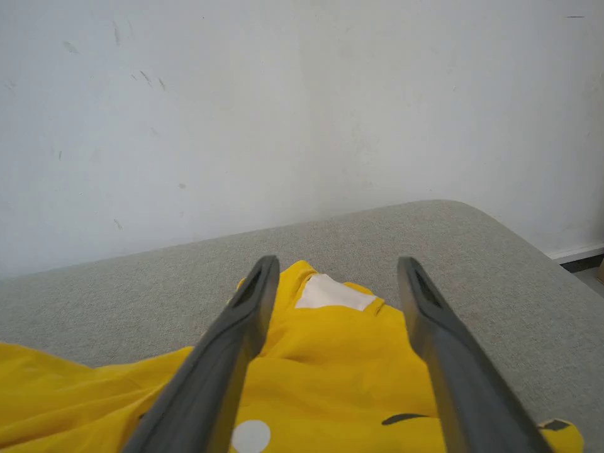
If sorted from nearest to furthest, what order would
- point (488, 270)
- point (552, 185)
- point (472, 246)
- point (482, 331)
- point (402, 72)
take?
point (482, 331) → point (488, 270) → point (472, 246) → point (402, 72) → point (552, 185)

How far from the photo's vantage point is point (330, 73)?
448 millimetres

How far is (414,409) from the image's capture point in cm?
17.9

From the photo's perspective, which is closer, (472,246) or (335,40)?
(472,246)

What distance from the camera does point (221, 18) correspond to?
0.408 metres

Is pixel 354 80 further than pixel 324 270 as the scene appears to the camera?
Yes

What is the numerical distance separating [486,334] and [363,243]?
6.55 inches

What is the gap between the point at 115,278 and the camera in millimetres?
385

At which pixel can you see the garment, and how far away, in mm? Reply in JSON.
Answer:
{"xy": [341, 364], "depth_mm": 209}

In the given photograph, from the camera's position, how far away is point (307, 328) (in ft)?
0.741

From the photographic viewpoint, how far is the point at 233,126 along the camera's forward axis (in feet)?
1.574

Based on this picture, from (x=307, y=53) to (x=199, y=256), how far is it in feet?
1.021

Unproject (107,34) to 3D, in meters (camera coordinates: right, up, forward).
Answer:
(-0.246, 0.244, 0.411)

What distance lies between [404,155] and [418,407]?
1.397ft

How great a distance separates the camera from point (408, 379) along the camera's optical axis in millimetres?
192

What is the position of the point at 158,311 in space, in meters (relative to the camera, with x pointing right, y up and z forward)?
(-0.134, -0.080, 0.309)

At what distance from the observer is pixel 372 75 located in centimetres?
45.1

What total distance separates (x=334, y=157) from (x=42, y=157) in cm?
43.4

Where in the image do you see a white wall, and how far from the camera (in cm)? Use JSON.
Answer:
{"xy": [251, 94], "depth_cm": 45.7}
